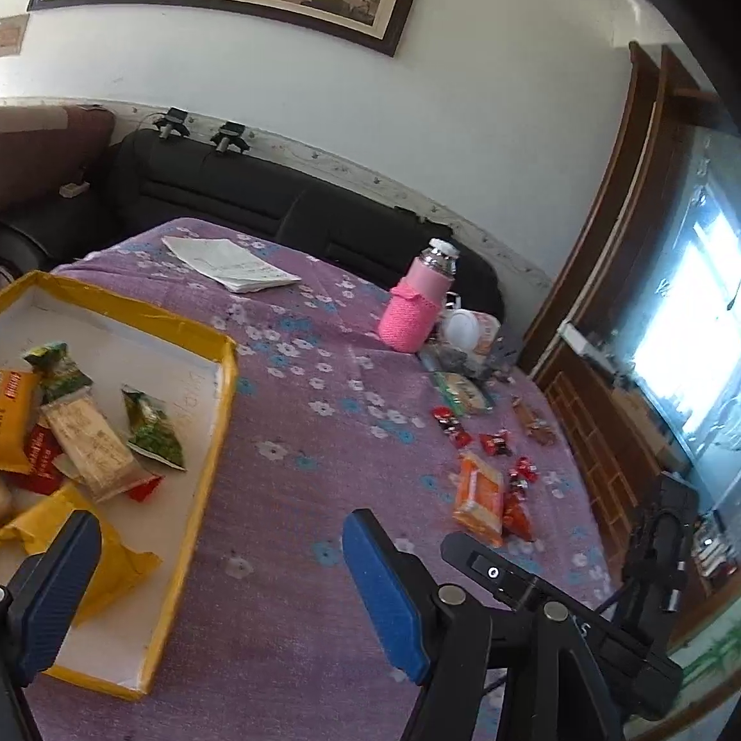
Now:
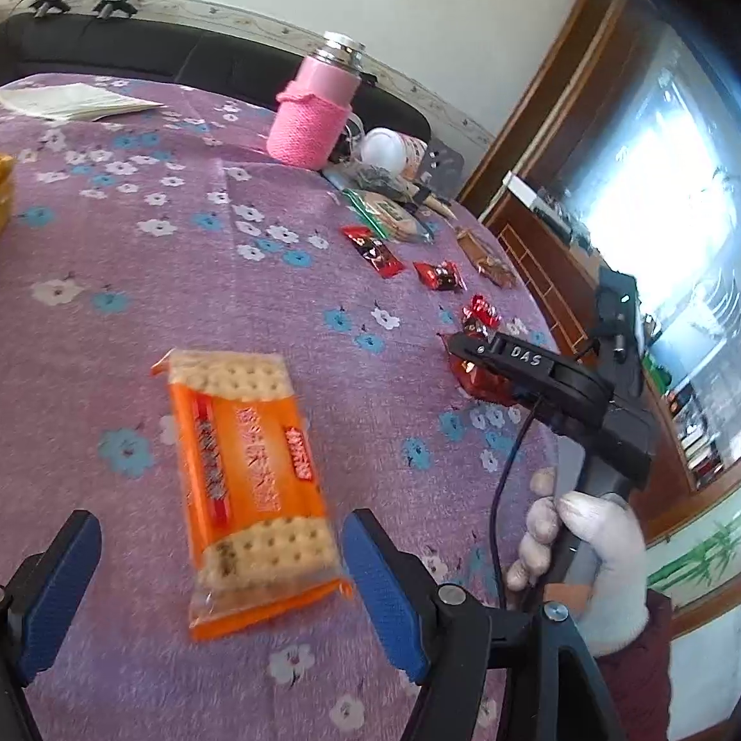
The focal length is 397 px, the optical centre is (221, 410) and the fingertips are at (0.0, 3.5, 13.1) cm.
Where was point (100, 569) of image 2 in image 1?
[315, 614]
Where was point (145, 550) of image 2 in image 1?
[336, 606]
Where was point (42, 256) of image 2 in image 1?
[257, 423]
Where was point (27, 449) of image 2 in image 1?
[272, 547]
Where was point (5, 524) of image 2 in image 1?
[265, 586]
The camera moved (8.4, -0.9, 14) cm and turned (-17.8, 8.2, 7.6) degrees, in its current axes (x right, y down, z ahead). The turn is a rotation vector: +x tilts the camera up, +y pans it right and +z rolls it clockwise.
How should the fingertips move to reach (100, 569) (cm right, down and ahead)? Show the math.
Same point in image 1: (315, 614)
Lens distortion: too large to triangulate
Estimated depth ≈ 13.3 cm
Right of the camera ≈ -4.5 cm
Down from the camera ≈ 5.9 cm
Offset = (right, down, depth) − fingertips = (-4.5, 5.9, 13.3) − (0.0, 3.5, 13.1) = (-4.5, 2.4, 0.2) cm
Would closing now pinch that exact spot? no
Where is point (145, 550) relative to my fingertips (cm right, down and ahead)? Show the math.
Same point in image 1: (336, 606)
Lens distortion: too large to triangulate
Estimated depth ≈ 14.2 cm
Right of the camera ≈ -2.9 cm
Down from the camera ≈ 5.3 cm
Offset = (right, down, depth) − fingertips = (-2.9, 5.3, 14.2) − (0.0, 3.5, 13.1) = (-2.9, 1.8, 1.1) cm
Would closing now pinch that exact spot? no
